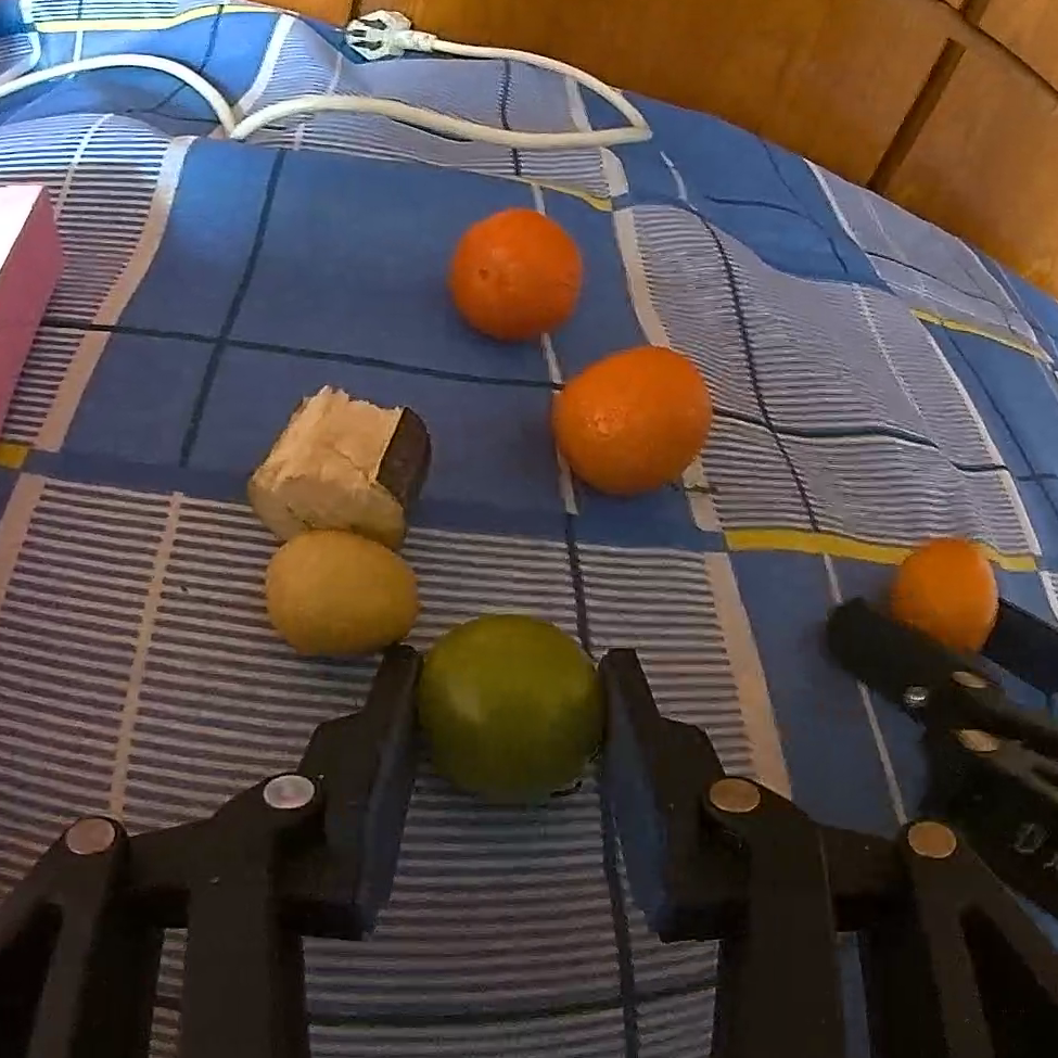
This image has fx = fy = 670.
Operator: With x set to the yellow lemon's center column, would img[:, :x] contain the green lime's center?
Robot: no
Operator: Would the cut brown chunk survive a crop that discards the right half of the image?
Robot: yes
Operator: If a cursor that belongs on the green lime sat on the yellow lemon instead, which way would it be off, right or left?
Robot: left
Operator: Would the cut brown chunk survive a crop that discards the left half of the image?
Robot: no
